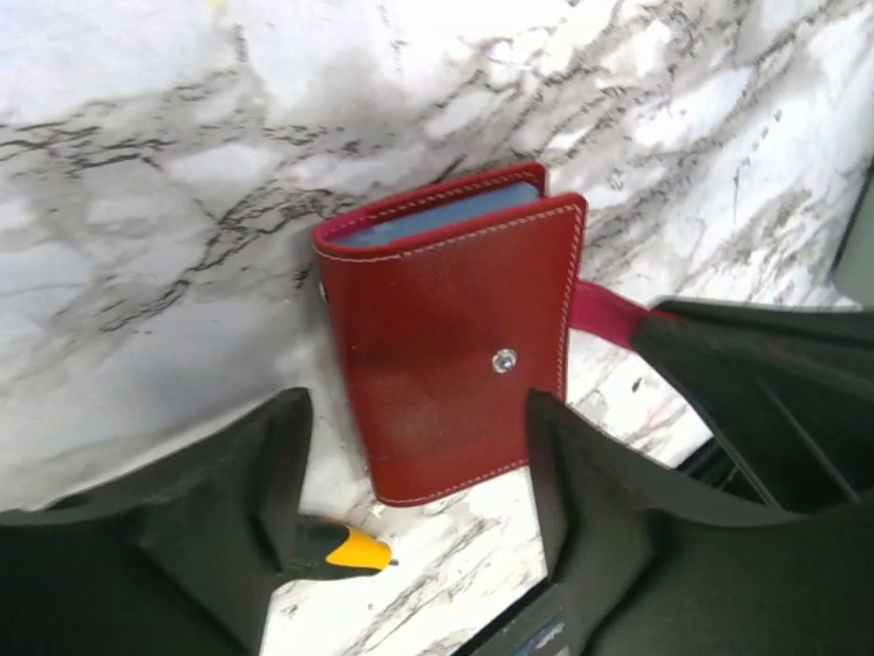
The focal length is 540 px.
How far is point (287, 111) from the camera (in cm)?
12.2
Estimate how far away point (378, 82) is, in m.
0.13
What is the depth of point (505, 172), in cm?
15.7
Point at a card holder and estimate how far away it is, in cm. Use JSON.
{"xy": [451, 310], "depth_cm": 14.9}
